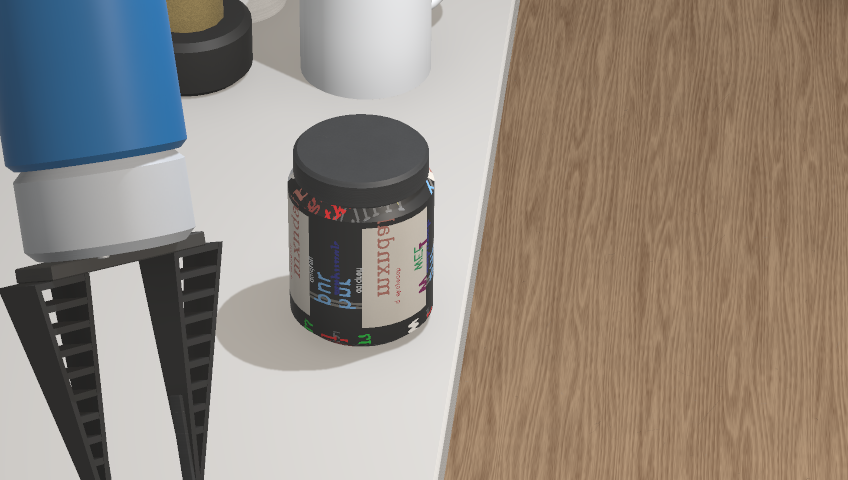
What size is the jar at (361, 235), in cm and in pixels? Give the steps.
Actual span ≈ 11.6 cm
Edges: (361, 114), (361, 346)
Span in pixels = 346 - 114 = 232 px
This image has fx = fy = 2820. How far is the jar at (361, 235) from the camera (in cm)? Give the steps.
Distance from the camera = focal length · actual span / span in pixels = 2820 · 11.6 / 232 = 141.0 cm
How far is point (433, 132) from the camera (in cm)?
158.5
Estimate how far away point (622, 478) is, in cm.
229.4
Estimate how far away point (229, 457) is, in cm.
134.2
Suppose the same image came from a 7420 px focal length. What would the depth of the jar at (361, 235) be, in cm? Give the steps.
Distance from the camera = focal length · actual span / span in pixels = 7420 · 11.6 / 232 = 371.0 cm
